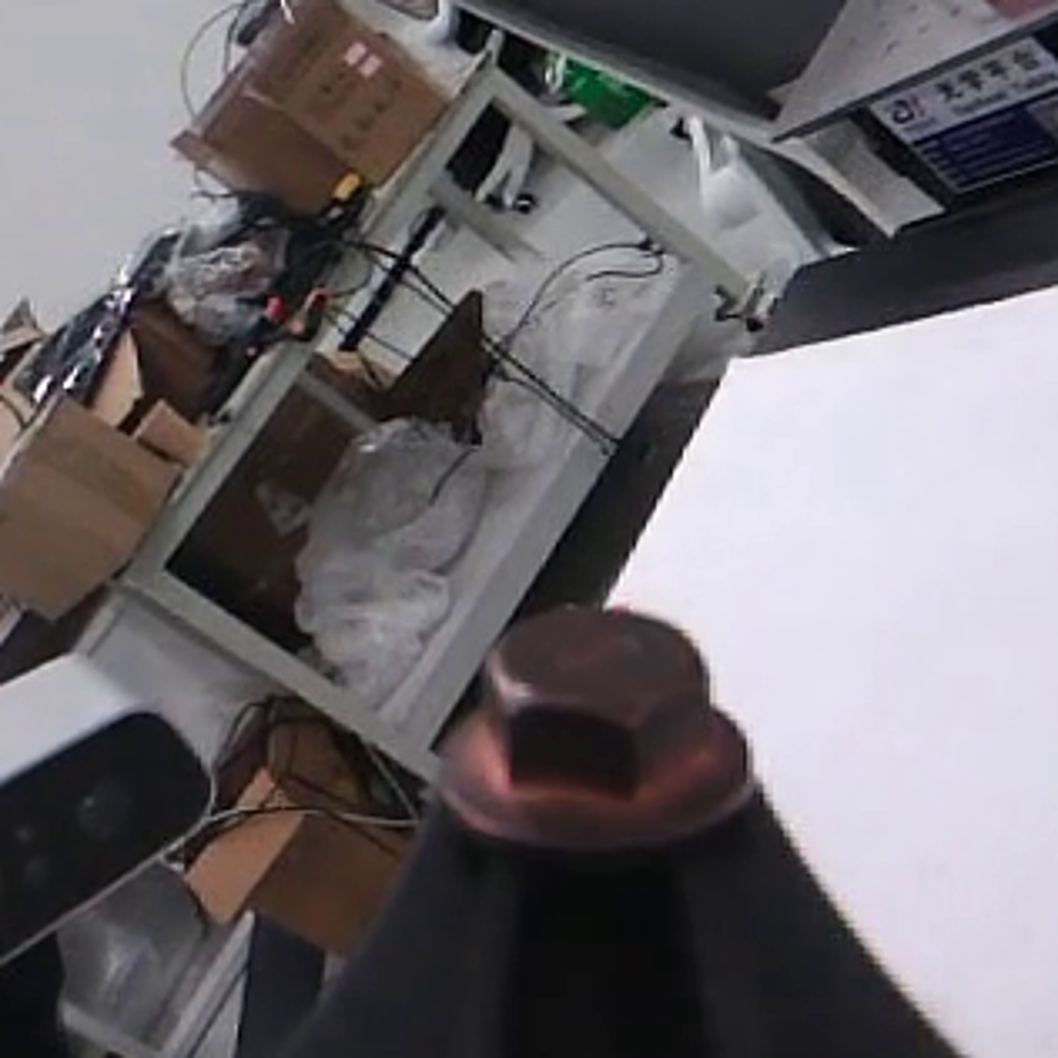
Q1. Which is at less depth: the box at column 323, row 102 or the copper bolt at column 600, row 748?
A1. The copper bolt.

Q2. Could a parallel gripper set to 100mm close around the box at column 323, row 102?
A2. No.

